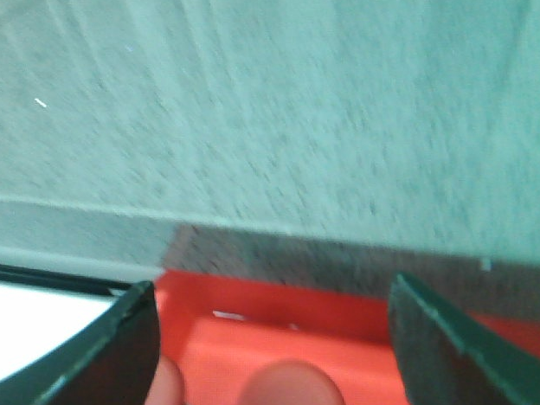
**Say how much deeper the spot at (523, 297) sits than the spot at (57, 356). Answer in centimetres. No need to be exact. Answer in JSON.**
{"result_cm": 10}

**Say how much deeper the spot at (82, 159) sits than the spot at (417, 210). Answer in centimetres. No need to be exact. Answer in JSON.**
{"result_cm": 4}

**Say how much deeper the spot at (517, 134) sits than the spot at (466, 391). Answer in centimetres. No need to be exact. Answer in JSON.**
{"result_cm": 14}

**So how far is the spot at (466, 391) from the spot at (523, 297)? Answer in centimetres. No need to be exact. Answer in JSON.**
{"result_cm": 12}

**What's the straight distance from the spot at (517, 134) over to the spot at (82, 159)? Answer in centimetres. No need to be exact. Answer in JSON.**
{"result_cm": 22}

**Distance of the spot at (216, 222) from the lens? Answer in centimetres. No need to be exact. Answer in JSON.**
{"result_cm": 19}

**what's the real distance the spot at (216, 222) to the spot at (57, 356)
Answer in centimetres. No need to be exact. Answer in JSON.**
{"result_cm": 11}

